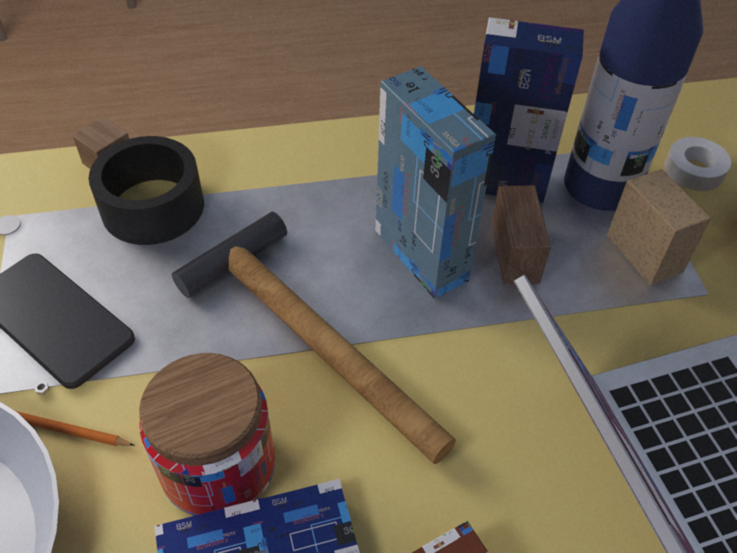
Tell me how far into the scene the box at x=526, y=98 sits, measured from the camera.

69.2 cm

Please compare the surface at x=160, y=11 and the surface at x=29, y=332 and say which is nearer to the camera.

The surface at x=29, y=332

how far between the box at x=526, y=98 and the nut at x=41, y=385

47.5 cm

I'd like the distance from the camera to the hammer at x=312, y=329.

65.2 cm

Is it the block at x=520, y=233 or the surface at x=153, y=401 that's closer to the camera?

The surface at x=153, y=401

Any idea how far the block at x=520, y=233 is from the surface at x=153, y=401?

33.9 cm

